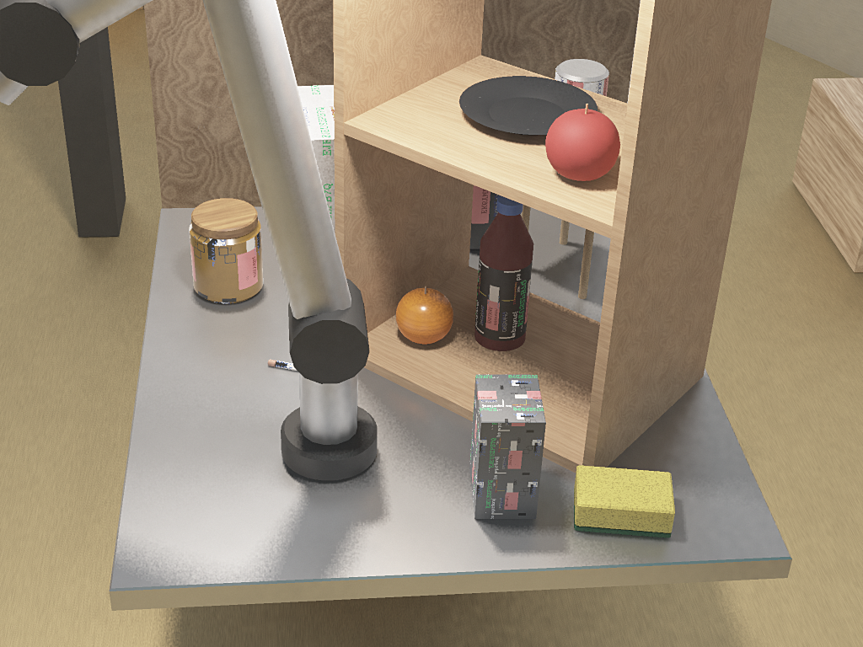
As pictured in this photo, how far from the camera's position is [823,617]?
2109 millimetres

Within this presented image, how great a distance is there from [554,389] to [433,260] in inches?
9.96

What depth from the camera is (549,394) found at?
1.542 meters

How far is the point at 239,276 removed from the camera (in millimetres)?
1677

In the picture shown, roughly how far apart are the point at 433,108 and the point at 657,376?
38.5 cm

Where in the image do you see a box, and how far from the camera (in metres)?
(506, 446), 1.330 metres

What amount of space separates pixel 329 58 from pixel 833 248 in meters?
1.580

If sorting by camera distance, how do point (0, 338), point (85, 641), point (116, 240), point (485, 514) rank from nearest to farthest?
point (485, 514) < point (85, 641) < point (0, 338) < point (116, 240)

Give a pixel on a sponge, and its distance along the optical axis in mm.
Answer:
[624,501], 1359 mm

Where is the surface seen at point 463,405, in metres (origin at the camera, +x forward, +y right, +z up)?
(1.520, 0.037, -0.093)

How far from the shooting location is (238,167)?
199.6cm

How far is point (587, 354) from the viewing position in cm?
161.2

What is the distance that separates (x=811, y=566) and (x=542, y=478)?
0.943 metres

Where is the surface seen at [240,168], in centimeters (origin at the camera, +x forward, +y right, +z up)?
(199.7, -28.4, 23.1)

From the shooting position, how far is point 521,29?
1.918 m

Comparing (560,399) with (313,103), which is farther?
(313,103)

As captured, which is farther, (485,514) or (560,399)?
(560,399)

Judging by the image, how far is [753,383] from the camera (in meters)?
2.620

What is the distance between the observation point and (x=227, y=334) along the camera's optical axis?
5.397ft
